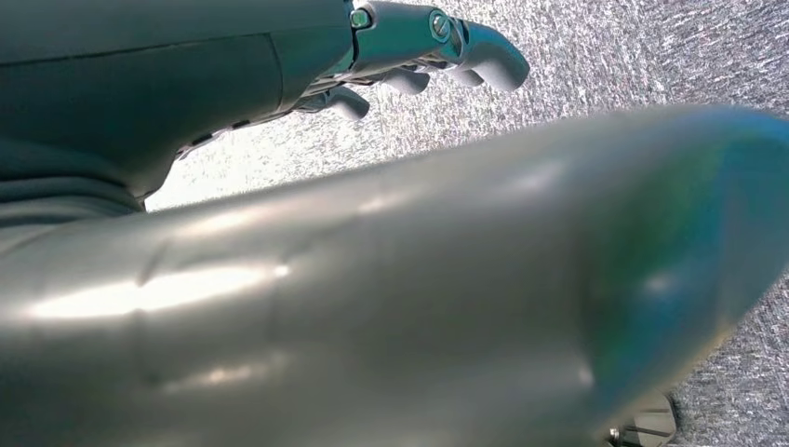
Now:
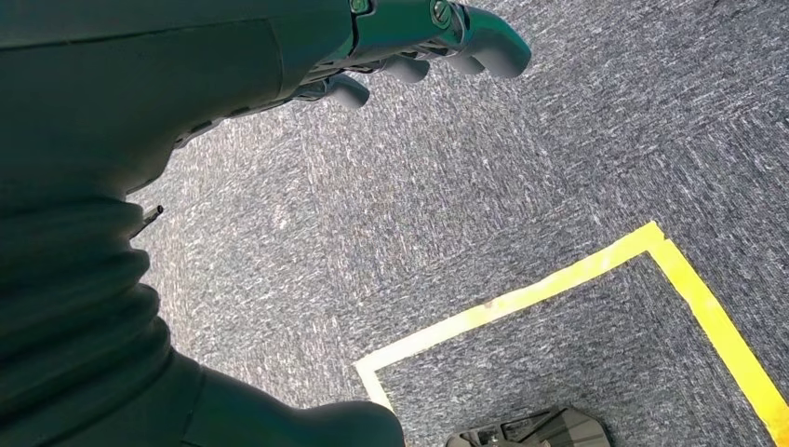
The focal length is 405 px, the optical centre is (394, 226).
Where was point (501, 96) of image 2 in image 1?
[616, 10]
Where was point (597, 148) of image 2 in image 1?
[735, 87]
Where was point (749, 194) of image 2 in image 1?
out of view
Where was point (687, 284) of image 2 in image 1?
out of view
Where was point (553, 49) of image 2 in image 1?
out of view
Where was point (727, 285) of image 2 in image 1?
out of view
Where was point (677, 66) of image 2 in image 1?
out of view
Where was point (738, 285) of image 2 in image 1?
out of view
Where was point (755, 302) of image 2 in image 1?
out of view
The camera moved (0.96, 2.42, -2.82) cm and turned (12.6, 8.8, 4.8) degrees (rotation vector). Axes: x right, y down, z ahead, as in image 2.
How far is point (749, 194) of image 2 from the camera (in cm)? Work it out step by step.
Same point in image 1: out of view, so can't triangulate
Estimated depth ≈ 35.2 cm
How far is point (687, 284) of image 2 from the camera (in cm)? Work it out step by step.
Same point in image 1: out of view, so can't triangulate
Estimated depth ≈ 36.0 cm
